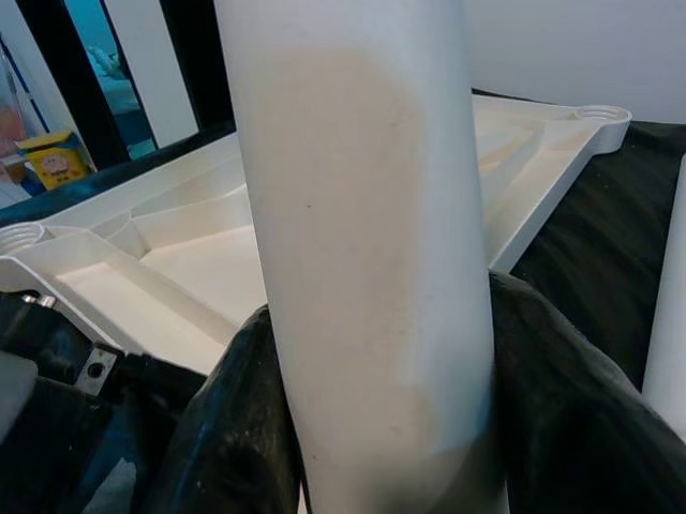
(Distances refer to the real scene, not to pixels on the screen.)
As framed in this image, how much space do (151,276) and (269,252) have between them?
9.60 inches

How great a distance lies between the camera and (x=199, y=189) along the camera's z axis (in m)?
0.405

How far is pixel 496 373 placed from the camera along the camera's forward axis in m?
0.066

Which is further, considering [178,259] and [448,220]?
[178,259]

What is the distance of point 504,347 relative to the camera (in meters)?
0.065

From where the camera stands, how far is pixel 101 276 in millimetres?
291

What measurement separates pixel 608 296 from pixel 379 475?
293 mm

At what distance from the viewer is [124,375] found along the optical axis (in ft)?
0.535

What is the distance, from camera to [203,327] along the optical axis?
25.5cm

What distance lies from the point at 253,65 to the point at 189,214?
319 millimetres

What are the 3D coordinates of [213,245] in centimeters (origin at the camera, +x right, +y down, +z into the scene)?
(-10.1, -0.4, 35.3)

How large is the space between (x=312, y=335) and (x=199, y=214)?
32.5cm

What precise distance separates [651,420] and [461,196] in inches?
1.51

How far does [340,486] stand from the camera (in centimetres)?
6.4

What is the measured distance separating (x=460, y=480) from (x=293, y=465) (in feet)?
0.081

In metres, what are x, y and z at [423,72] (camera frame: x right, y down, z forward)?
(0.011, -0.023, 0.057)

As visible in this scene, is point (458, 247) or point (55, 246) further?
point (55, 246)

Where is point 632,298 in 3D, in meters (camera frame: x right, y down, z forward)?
(0.199, 0.033, 0.293)

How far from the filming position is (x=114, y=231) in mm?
334

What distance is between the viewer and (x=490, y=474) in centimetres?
6.5
